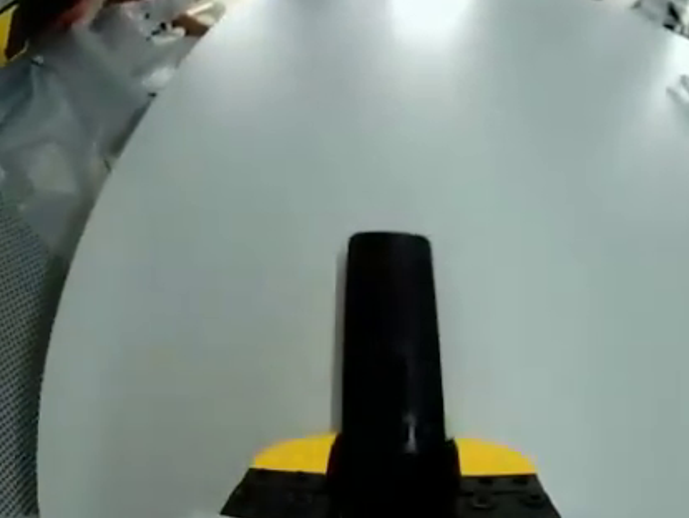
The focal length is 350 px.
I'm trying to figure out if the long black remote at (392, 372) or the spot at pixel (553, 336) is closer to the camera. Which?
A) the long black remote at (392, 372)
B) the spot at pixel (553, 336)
A
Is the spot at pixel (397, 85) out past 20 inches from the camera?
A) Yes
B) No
B
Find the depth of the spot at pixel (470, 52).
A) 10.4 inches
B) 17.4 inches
A
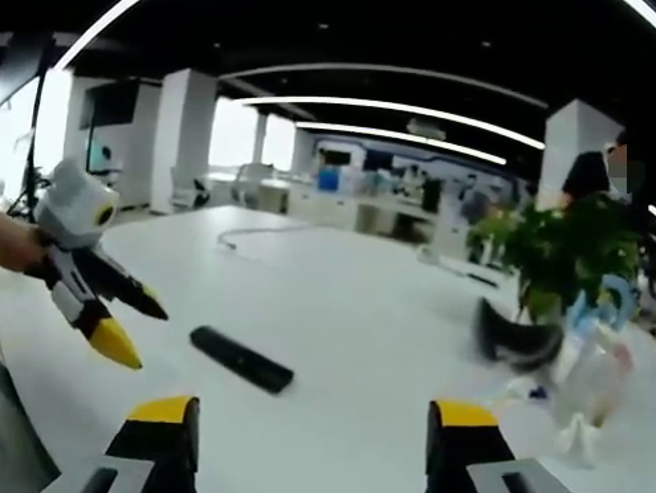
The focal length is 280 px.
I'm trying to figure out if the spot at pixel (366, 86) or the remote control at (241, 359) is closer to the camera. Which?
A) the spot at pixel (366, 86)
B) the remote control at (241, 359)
B
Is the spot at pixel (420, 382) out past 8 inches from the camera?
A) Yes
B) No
A
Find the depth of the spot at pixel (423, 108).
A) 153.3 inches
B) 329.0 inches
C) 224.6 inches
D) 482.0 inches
A
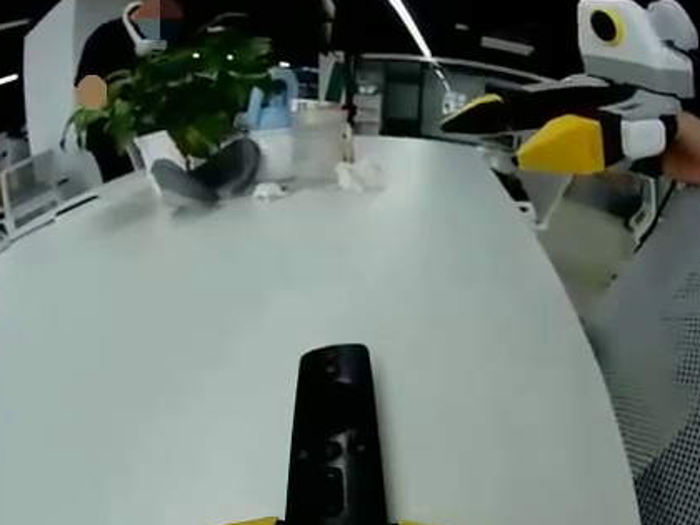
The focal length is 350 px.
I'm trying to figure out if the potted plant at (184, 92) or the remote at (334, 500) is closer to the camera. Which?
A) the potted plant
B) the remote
B
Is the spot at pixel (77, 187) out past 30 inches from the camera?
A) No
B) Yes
B
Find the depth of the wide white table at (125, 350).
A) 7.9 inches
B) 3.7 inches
A
